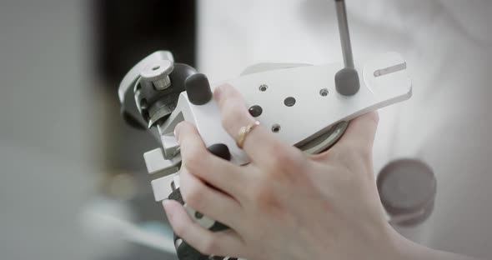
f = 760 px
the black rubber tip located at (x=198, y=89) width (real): 1.3 centimetres.
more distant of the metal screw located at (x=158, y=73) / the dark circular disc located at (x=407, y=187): The dark circular disc.
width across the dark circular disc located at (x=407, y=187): 4.0 centimetres.
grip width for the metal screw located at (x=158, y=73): 2.0 centimetres.
